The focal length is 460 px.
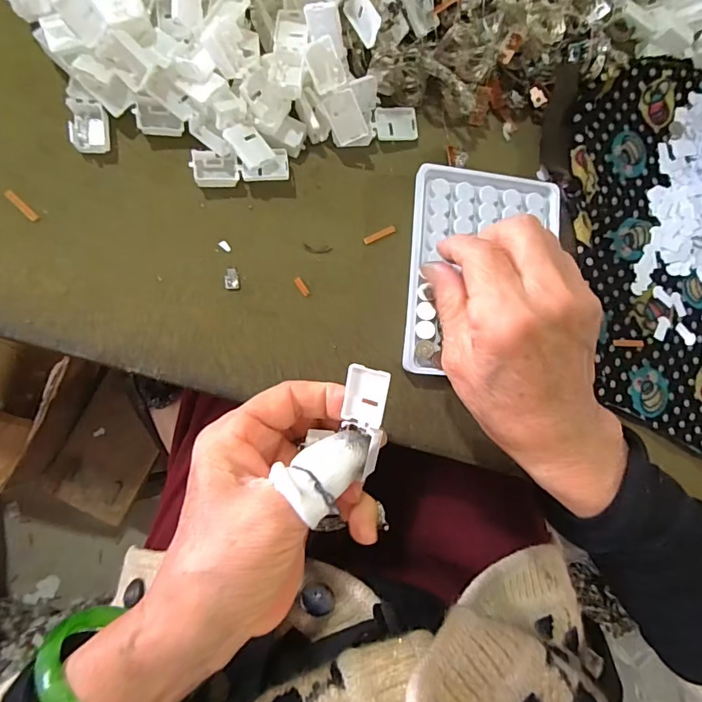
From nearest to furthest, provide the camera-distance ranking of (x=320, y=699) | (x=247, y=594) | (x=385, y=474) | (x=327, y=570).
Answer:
(x=247, y=594), (x=320, y=699), (x=327, y=570), (x=385, y=474)

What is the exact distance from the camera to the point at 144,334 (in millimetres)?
267

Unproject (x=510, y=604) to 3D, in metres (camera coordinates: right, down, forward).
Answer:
(0.119, 0.189, 0.343)

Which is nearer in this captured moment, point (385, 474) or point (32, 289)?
point (32, 289)

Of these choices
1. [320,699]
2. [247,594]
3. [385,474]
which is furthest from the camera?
[385,474]

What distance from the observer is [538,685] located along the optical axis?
0.23m

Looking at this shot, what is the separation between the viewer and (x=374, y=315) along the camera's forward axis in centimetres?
28.6

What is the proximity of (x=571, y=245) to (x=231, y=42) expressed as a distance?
0.23 m

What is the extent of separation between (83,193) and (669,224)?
1.252ft

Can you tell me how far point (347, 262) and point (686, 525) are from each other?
0.747 feet

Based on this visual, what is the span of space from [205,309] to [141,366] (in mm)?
48

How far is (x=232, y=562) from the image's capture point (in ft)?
0.58

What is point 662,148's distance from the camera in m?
0.33

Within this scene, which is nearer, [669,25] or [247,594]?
[247,594]

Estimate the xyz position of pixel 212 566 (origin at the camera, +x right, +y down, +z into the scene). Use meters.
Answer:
(-0.053, 0.083, 0.177)

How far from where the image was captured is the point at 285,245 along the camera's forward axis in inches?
11.15

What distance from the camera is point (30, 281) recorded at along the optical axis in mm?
259

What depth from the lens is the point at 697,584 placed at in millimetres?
223

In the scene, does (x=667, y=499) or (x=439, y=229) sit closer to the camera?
(x=667, y=499)

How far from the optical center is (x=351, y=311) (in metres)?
0.29

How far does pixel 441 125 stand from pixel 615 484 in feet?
0.78

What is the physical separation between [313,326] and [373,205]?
88 millimetres

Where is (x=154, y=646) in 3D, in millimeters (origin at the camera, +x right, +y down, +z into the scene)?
(-78, 117, 183)
